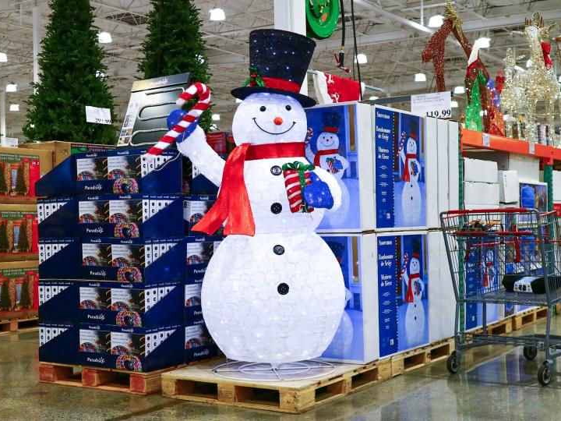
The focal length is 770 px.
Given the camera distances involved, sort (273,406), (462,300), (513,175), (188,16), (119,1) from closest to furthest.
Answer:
(273,406), (462,300), (513,175), (188,16), (119,1)

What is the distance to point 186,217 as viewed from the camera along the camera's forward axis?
15.9ft

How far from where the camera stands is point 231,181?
4378mm

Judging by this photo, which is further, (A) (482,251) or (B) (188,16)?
(B) (188,16)

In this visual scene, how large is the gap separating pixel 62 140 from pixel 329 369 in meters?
5.42

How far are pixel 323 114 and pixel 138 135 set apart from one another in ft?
4.63

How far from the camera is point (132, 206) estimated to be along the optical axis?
4620 millimetres

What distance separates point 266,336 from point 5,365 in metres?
2.54

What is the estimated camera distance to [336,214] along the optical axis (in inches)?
189

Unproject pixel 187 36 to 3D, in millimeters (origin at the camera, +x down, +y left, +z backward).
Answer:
(-2155, 1152, -9464)

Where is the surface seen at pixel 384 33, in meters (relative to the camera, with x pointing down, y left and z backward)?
(-4.57, -2.68, -19.98)

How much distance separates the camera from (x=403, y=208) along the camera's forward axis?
524 centimetres

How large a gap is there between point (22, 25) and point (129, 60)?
4.53 metres

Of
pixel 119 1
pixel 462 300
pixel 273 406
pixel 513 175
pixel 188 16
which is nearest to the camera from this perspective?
pixel 273 406

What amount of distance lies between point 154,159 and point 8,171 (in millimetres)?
3333

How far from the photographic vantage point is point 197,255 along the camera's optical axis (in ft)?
16.0

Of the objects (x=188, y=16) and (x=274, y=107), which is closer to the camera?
(x=274, y=107)

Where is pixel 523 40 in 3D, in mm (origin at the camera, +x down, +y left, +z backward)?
(-4809, -6869, -22048)

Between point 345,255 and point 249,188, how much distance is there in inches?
32.0

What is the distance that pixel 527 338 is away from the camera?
17.3ft

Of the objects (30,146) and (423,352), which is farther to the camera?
(30,146)

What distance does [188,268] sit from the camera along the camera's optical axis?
4799 mm

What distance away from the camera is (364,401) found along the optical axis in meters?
4.41
